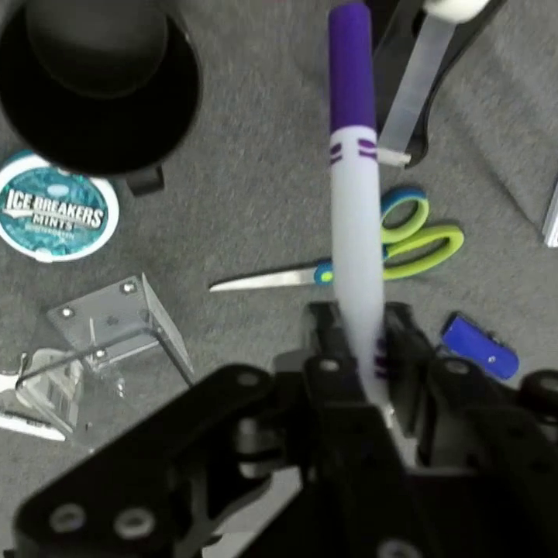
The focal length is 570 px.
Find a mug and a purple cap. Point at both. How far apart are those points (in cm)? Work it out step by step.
Mug: pixel (94, 56), depth ≈ 30.6 cm
Purple cap: pixel (346, 113), depth ≈ 17.8 cm
Offset in the image plane ≈ 13.5 cm
Depth offset = 30.6 - 17.8 = 12.8 cm
Straight-line distance = sqrt(offset in the image plane^2 + depth offset^2) = sqrt(13.5^2 + 12.8^2) = 18.6 cm
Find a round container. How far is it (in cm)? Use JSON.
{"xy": [53, 210], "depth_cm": 35.8}
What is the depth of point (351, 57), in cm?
18.3
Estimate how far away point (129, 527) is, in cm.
8.5
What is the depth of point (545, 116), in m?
0.408
